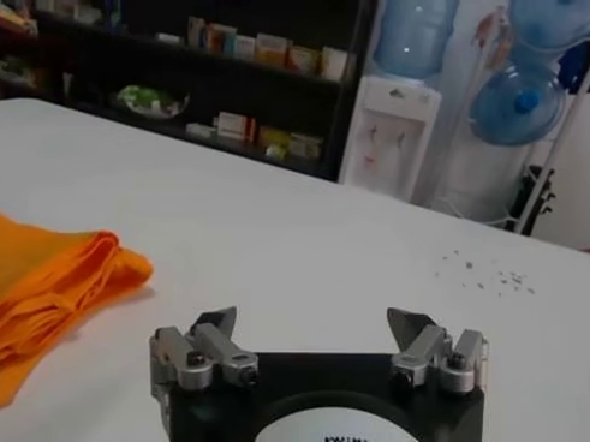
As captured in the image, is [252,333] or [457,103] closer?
[252,333]

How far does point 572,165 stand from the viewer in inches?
66.86

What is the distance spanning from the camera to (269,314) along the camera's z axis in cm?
34.0

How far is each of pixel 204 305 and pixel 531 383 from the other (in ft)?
0.91

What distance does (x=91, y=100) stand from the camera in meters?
2.06

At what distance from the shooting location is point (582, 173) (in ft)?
5.58

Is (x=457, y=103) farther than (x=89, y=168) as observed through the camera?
Yes

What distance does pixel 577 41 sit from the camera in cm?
123.0

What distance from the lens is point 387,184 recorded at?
160.9 centimetres

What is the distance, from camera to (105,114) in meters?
1.94

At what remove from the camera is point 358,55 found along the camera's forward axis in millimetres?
1694

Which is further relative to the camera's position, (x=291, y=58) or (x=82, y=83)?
(x=82, y=83)

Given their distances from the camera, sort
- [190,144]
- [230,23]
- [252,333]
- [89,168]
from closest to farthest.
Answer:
[252,333], [89,168], [190,144], [230,23]

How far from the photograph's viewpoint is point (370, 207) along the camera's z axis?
1.934ft

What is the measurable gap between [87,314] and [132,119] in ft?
6.07

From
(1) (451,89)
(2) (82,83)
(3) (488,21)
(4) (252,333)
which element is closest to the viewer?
(4) (252,333)

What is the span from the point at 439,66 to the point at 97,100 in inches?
66.01

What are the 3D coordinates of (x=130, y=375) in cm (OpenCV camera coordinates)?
(-11.0, 10.3, 26.0)

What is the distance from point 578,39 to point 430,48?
445 mm

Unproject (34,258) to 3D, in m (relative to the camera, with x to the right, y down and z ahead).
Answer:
(-0.198, 0.029, 0.295)

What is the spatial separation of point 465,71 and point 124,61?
1709mm

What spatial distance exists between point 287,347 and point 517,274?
32.7 cm

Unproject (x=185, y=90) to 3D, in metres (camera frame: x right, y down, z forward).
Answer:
(-0.572, -0.680, 2.052)
